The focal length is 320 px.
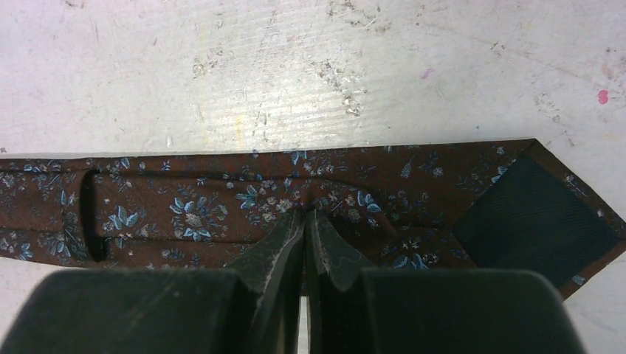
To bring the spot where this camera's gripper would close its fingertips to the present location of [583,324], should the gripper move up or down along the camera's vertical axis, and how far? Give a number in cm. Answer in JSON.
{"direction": "down", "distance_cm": 4.6}

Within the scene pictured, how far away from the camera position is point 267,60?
0.153m

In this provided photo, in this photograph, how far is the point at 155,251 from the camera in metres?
0.166

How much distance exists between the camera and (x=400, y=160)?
0.139 meters

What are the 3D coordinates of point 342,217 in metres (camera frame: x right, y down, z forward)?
(0.014, 0.018, 0.141)

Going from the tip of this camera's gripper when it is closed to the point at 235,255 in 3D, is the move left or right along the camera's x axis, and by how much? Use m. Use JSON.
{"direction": "left", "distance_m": 0.034}

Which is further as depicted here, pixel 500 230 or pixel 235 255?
pixel 235 255

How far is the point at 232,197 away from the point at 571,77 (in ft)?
0.502

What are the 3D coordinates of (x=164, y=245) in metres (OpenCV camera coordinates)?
(-0.075, 0.035, 0.165)

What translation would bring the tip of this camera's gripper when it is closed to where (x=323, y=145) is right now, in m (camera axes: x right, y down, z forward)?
(0.009, -0.033, 0.002)

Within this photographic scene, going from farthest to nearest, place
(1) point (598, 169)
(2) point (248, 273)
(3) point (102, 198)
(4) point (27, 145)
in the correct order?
1. (4) point (27, 145)
2. (3) point (102, 198)
3. (1) point (598, 169)
4. (2) point (248, 273)

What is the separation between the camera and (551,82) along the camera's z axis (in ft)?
0.427

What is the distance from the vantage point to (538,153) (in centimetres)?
13.0

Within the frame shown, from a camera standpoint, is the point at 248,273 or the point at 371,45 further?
the point at 371,45

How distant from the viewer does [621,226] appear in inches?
4.90

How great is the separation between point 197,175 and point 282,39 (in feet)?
0.256

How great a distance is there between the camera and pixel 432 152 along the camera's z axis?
0.448ft

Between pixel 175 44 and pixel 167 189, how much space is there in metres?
0.073

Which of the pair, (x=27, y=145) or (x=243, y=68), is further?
(x=27, y=145)

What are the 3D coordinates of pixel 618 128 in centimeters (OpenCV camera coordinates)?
(12.3, -1.9, 12.7)

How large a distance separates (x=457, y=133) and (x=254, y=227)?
0.101 meters

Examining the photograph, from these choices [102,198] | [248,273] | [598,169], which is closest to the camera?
[248,273]

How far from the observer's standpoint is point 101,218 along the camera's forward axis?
167mm

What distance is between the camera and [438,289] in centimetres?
3.2

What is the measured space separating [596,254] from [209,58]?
19.0 centimetres

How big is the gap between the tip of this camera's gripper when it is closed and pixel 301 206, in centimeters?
0.6
